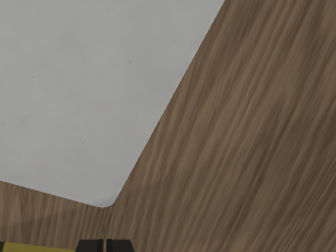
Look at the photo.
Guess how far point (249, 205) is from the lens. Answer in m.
Roughly 0.468 m from the viewpoint.
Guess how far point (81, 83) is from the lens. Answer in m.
Roughly 0.350 m from the viewpoint.
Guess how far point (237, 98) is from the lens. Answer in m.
Roughly 0.380 m from the viewpoint.
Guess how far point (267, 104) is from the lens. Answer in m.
Roughly 0.389 m from the viewpoint.
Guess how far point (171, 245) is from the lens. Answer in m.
Roughly 0.498 m from the viewpoint.
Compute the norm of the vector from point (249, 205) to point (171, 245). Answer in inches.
Somewhere around 4.2 in.
